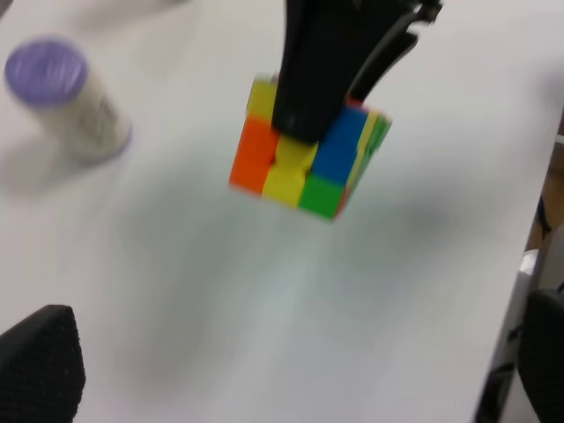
In the photo, the purple-capped cream cylinder seen at (66, 98) is found to the left of the gripper.
The along-axis distance from the fingertips to the purple-capped cream cylinder seen at (66, 98) works out to 310mm.
